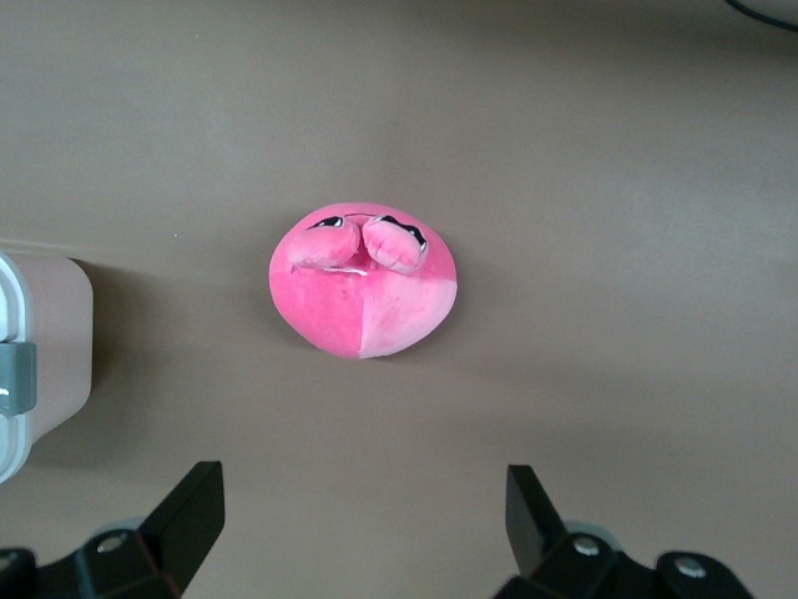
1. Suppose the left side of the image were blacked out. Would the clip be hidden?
yes
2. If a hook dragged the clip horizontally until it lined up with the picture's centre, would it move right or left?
right
